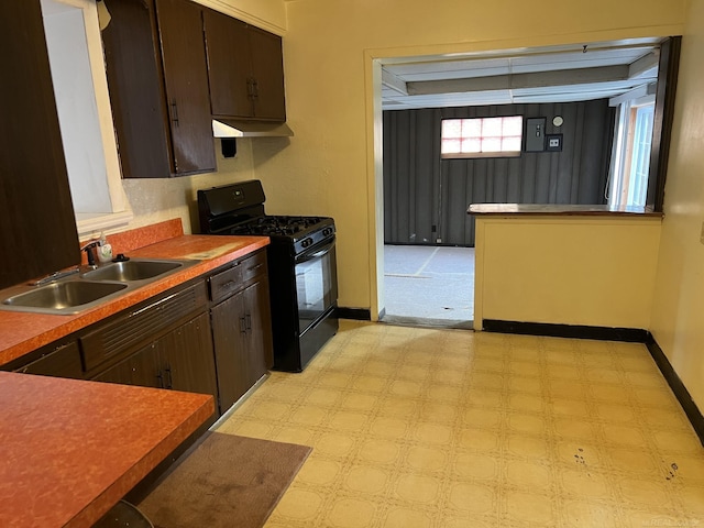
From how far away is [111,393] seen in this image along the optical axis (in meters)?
1.11

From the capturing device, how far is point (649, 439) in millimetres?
2416

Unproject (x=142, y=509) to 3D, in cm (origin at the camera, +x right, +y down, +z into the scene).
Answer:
(-88, 103, 206)

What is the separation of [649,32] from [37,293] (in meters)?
3.71

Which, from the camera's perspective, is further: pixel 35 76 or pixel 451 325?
pixel 451 325

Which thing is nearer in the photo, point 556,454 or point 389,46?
point 556,454

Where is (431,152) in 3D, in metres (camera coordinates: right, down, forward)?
(1.24, -1.74, 7.69)

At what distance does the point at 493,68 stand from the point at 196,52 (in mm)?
2767

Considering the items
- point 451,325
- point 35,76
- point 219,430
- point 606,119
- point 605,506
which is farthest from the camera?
point 606,119

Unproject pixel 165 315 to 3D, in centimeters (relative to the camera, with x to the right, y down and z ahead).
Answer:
(-83, 23, 220)

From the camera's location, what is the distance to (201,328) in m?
2.47

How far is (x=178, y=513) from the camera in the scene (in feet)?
6.69

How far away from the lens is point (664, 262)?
10.5ft

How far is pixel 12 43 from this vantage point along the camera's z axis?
2.00 feet

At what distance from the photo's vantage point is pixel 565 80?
15.8 ft

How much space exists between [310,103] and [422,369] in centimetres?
214

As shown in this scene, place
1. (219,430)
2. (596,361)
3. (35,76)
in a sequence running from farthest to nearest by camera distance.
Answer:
(596,361)
(219,430)
(35,76)

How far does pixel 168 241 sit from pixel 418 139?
5458 mm

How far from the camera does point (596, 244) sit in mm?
3502

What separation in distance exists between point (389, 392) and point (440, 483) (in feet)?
2.81

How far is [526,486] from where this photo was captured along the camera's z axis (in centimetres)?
212

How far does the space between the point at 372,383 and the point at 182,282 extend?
4.56 feet

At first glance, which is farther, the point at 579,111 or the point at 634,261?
the point at 579,111
